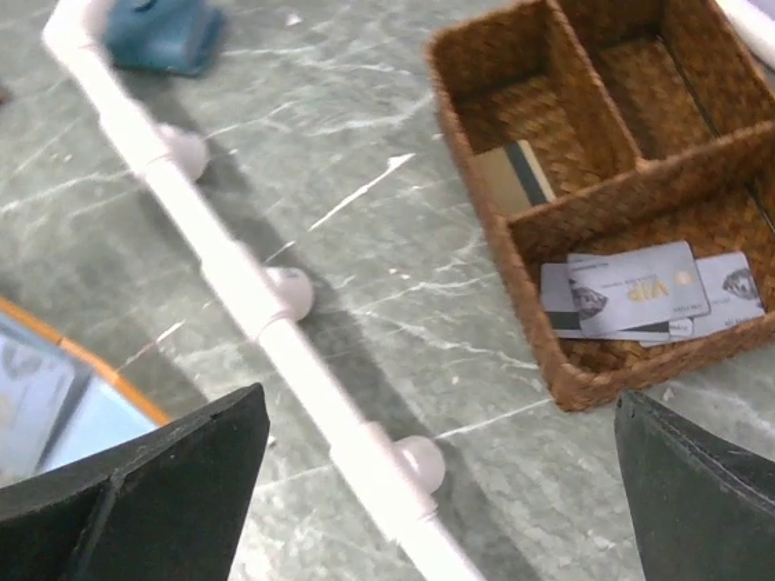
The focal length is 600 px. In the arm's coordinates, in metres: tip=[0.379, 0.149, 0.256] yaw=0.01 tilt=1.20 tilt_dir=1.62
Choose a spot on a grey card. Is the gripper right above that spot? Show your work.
Grey card: at (17, 378)
Going straight down, the gripper lands at: (494, 481)
Gap right in the image ≈ -0.288 m
Gap up in the image ≈ 0.059 m
Image right, in the arm's axes = (cos(yaw), sin(yaw)) = (cos(0.01), sin(0.01)) = (1.000, 0.010)
Image up, in the arm's axes = (-sin(yaw), cos(yaw)) = (-0.010, 1.000)
Move = gap right · image right + gap up · image up = -0.288 · (1.000, 0.010) + 0.059 · (-0.010, 1.000) = (-0.289, 0.056) m
Goal = tip + move = (0.379, 0.149) + (-0.289, 0.056) = (0.090, 0.205) m
Length of the move = √((-0.289)² + 0.056²) = 0.294 m
Lined up (within 0.02 m)? 0.294 ≥ 0.02, so no
